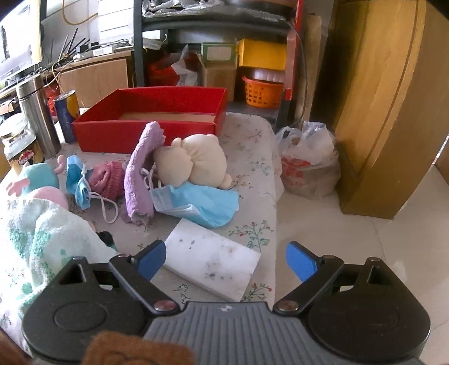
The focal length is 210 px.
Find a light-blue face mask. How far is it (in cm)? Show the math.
Location: (202, 202)
Endpoints: (180, 218), (191, 183)
Size in the image = √((191 − 180)² + (218 − 183)²) = 37 px
True size ≈ 4.5 cm
Depth = focal length × true size ÷ size in the image = 210 × 4.5 ÷ 37 = 25.5 cm
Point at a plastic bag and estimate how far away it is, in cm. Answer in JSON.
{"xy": [306, 160], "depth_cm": 55.1}
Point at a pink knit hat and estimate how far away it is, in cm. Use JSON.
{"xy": [108, 180], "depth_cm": 24.3}
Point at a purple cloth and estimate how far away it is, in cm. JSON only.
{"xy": [138, 176], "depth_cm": 21.5}
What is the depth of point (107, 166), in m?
0.247
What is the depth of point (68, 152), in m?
0.340
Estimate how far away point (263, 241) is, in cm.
24.1
